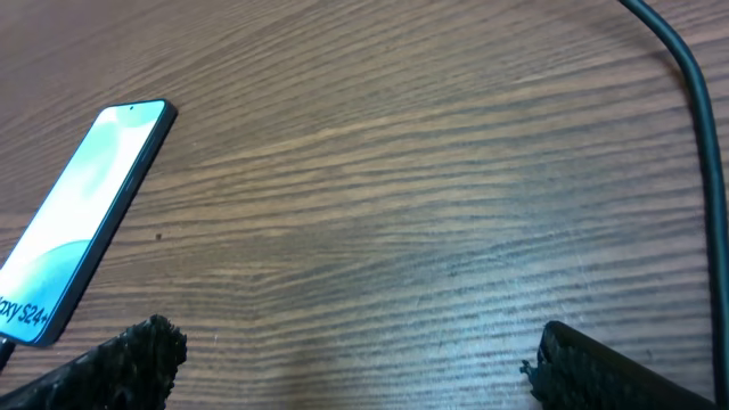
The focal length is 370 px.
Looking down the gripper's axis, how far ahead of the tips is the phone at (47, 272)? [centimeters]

9.6

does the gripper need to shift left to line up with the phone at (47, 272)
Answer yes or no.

yes

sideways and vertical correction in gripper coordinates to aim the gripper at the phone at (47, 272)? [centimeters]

left: 17.6; down: 4.9

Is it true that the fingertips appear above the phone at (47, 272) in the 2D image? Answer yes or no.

no

